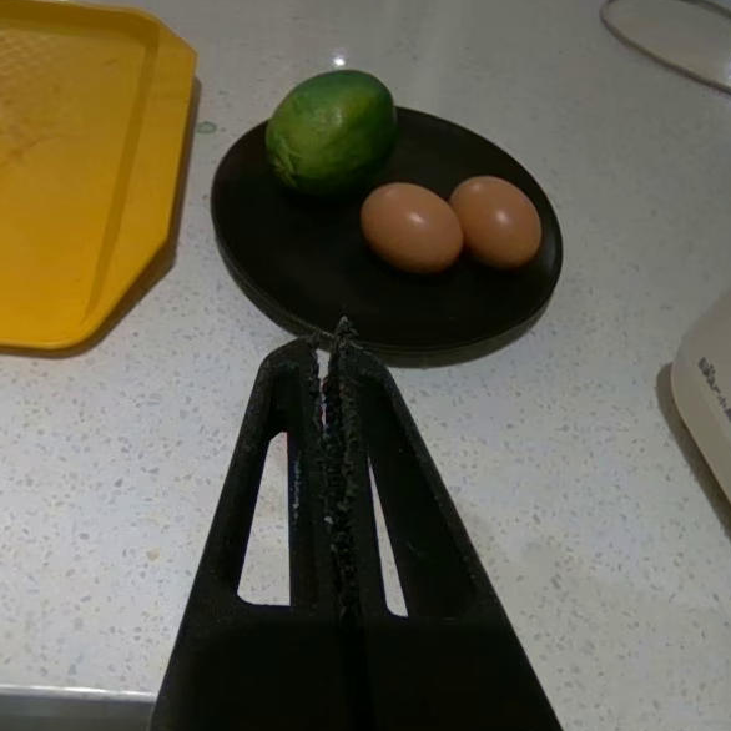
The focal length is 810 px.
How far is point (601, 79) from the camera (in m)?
0.59
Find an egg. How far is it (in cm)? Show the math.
Pixel: (408, 217)
Edge pixels: (363, 204), (460, 253)
Apparent size = √((460 − 363)² + (253 − 204)²) = 109 px
True size ≈ 5.8 cm
Distance from the camera = focal length × true size ÷ apparent size = 810 × 5.8 ÷ 109 = 43.1 cm
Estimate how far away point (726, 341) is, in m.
0.37
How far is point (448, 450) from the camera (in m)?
0.40
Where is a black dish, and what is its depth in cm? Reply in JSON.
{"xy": [308, 271], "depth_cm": 44.4}
